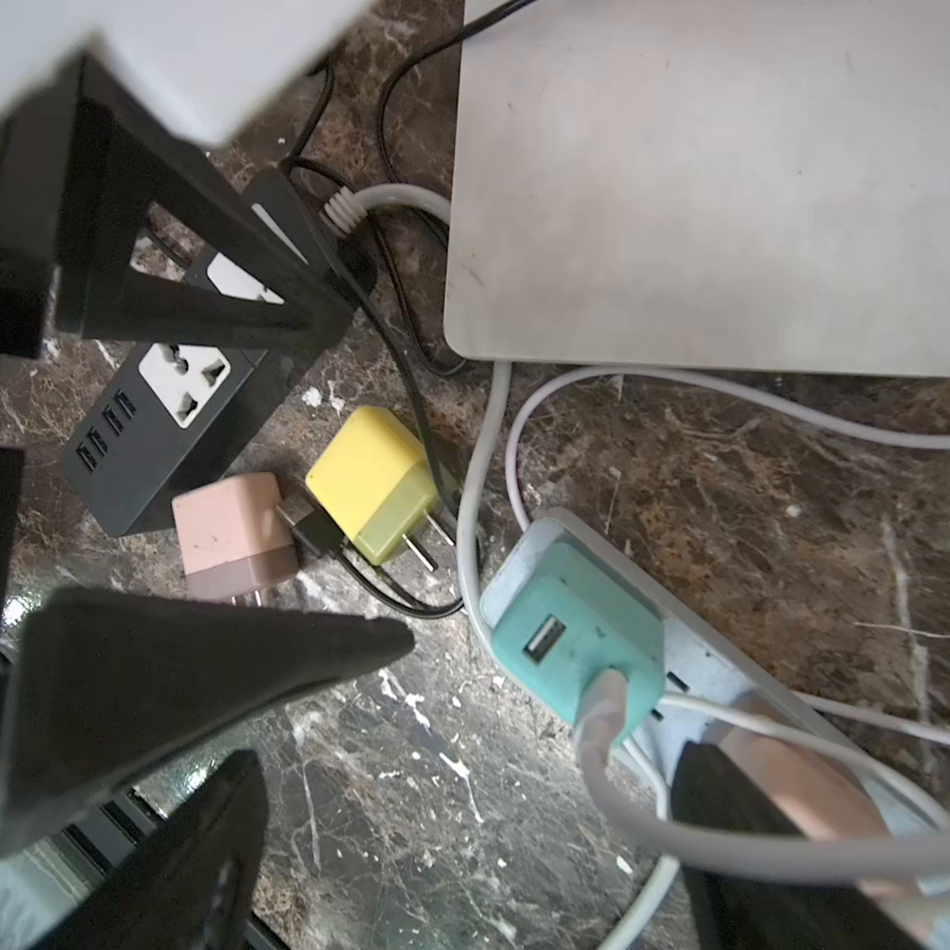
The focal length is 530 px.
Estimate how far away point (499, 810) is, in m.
0.222
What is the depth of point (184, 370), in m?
0.216
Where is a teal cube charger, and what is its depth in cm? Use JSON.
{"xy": [578, 625], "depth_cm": 13.0}
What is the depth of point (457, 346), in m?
0.195
